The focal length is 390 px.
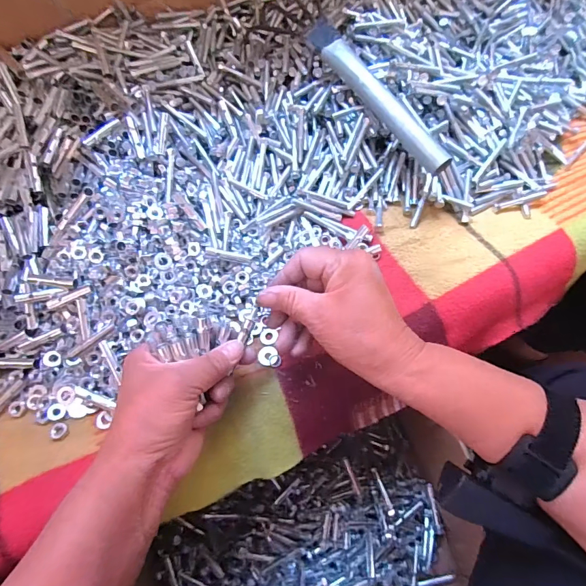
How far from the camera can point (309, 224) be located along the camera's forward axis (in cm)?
40.9

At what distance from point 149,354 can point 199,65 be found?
0.352 m

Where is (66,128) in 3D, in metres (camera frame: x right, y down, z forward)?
(-0.247, -0.180, 0.421)

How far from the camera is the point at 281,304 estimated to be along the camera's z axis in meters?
0.294

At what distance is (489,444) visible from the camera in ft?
0.822

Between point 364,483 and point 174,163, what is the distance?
0.460 metres

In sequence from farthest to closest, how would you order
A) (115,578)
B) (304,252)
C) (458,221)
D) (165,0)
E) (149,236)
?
(165,0) > (458,221) > (149,236) > (304,252) > (115,578)

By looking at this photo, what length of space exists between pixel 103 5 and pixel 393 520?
2.288ft

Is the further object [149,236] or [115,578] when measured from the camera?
[149,236]

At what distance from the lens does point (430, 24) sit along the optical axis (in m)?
0.498

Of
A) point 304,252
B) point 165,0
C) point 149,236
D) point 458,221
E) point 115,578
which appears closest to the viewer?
point 115,578

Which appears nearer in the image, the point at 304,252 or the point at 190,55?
the point at 304,252

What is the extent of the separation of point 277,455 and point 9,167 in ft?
1.342

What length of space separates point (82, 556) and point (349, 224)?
350 millimetres

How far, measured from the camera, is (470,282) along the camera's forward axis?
1.275 ft

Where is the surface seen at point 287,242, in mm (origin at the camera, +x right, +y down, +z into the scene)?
(-6, -52, 397)

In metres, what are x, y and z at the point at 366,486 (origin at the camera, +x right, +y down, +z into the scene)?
(0.098, 0.258, 0.512)

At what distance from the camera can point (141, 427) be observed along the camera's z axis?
0.249 metres

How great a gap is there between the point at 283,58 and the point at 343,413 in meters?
0.414

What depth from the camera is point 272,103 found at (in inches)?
17.96

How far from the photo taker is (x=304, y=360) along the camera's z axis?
13.56 inches

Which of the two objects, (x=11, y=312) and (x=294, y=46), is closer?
(x=11, y=312)

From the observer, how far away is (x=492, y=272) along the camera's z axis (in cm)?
39.2
